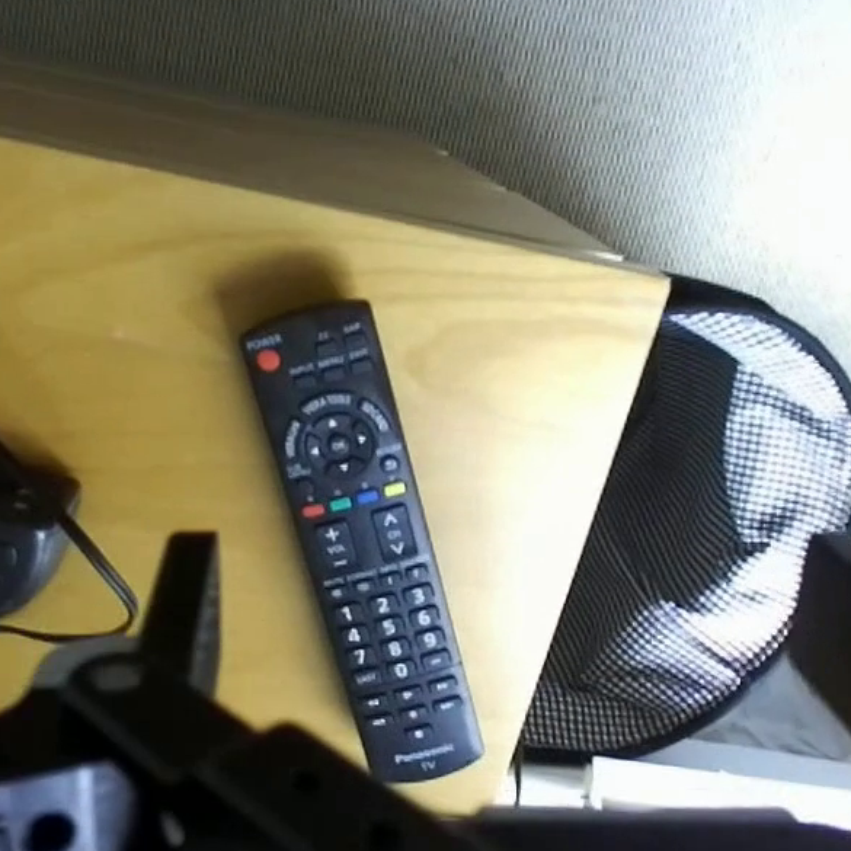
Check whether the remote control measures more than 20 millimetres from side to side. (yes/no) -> yes
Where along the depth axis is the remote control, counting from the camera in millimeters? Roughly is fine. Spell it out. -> four hundred fourteen millimetres
